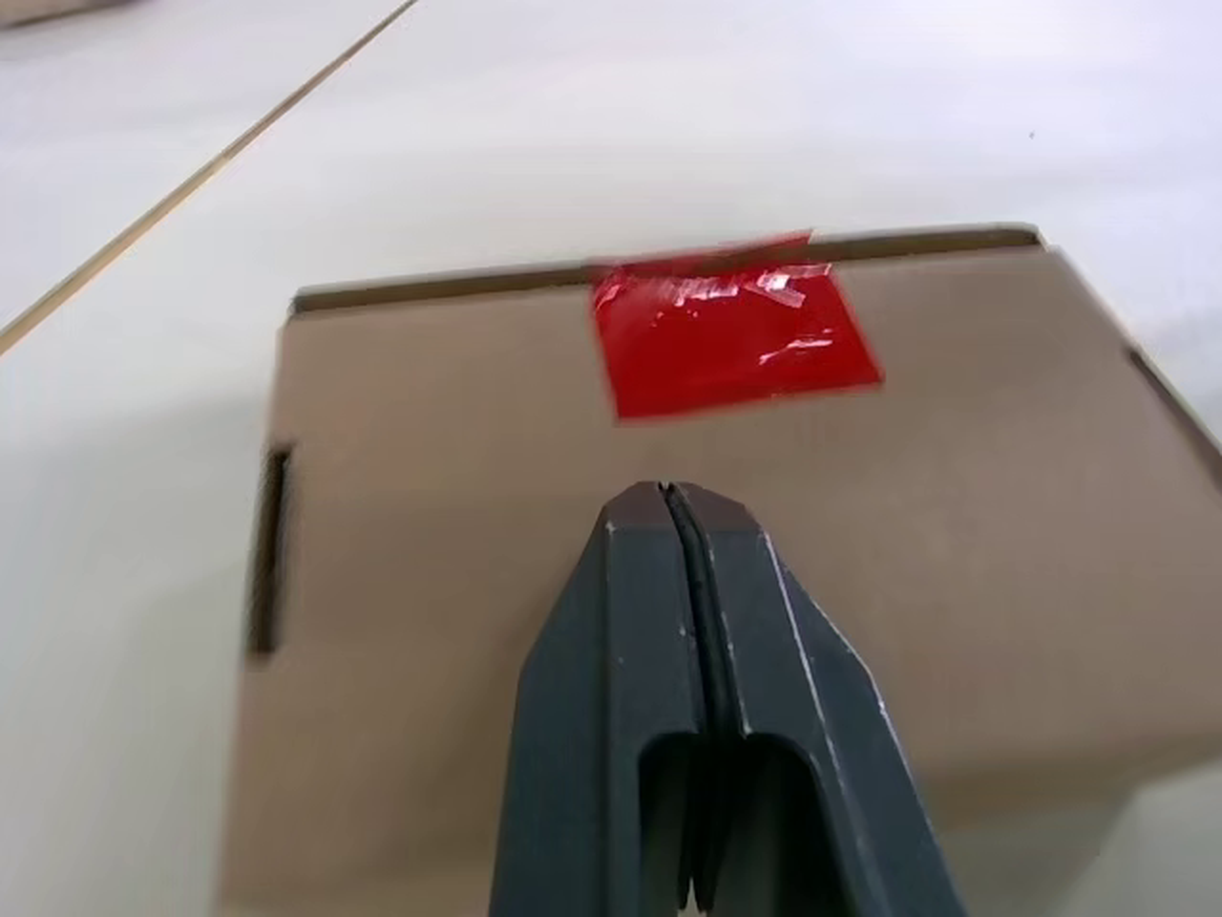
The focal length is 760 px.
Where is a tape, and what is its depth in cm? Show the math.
Location: (732, 333)
Edge pixels: (601, 351), (852, 311)
Apparent size = sqrt((852 - 601)**2 + (351 - 311)**2) = 254 px
Real size ~ 4.3 cm
Depth = focal length * real size / apparent size = 760 * 4.3 / 254 = 12.9 cm
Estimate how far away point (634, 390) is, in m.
0.11
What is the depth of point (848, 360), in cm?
11.9
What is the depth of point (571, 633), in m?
0.07
